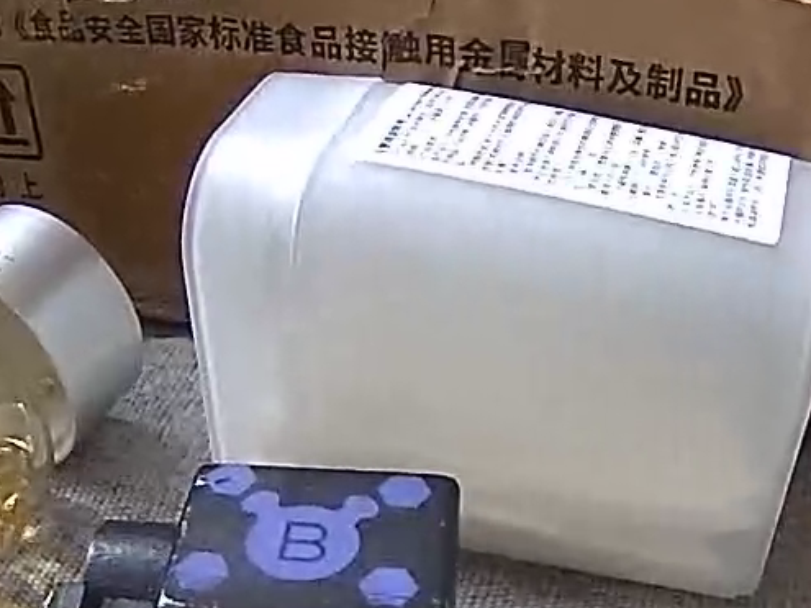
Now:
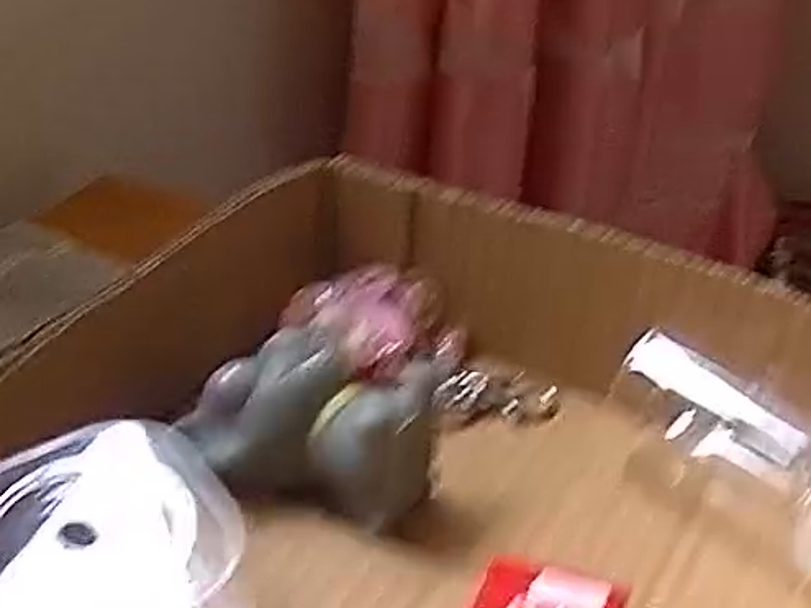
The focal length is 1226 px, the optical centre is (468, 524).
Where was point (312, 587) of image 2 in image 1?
hidden
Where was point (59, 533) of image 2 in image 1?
out of view
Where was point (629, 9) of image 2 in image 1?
out of view
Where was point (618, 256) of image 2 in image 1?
out of view
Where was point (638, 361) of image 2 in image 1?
out of view
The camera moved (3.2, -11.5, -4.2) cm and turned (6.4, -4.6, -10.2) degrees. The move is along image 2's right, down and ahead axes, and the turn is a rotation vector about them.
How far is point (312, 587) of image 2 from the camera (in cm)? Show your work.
In image 1: hidden, so can't triangulate
Depth ≈ 33.8 cm
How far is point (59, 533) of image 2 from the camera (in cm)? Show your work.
In image 1: out of view, so can't triangulate
Depth ≈ 29.3 cm
